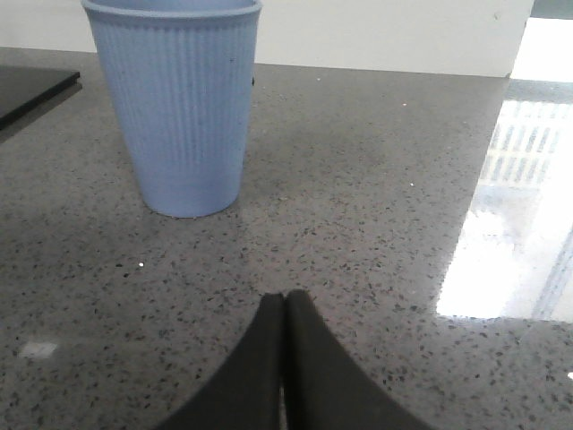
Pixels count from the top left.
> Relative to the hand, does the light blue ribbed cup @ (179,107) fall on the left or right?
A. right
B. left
B.
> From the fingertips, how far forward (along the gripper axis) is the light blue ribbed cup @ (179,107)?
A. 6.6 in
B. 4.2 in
B.
